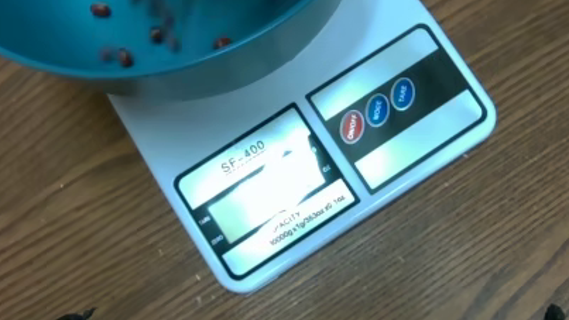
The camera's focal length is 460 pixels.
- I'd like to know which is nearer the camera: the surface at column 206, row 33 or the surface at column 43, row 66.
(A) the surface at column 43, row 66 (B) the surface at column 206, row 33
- (A) the surface at column 43, row 66
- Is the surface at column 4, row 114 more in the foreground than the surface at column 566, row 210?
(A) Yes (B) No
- (B) No
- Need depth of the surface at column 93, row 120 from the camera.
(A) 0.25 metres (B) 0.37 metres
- (A) 0.25 metres
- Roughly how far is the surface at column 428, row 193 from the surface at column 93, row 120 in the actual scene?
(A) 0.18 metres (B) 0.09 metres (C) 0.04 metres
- (A) 0.18 metres
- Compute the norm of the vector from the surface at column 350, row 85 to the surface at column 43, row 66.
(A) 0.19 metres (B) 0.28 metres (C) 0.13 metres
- (C) 0.13 metres
